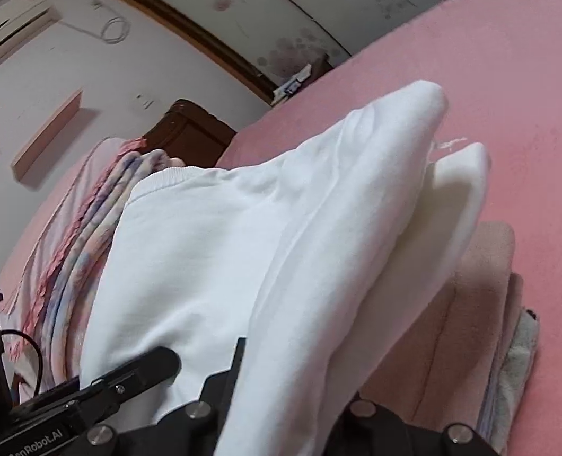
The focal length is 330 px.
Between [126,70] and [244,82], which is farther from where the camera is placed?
[244,82]

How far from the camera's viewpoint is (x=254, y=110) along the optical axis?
2.120m

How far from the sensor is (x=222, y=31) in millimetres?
1881

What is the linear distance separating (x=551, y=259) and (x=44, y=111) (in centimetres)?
185.2

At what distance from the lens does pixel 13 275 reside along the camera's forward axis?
23.01 inches

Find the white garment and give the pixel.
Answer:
(255, 240)

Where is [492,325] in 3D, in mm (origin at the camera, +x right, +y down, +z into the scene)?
(114, 49, 141)

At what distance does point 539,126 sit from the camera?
32.9cm

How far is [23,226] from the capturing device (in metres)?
1.062

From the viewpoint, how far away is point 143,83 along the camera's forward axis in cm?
162.6

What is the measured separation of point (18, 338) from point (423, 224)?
739 mm

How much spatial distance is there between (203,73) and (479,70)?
1.825 m

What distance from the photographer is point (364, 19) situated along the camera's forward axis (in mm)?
1531

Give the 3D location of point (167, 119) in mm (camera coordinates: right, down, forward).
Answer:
(-586, -575, 1556)

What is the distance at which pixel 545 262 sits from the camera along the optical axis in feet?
0.819

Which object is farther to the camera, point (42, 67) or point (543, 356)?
point (42, 67)

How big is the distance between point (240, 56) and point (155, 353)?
2288mm

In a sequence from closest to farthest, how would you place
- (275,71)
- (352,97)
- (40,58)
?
(352,97)
(40,58)
(275,71)
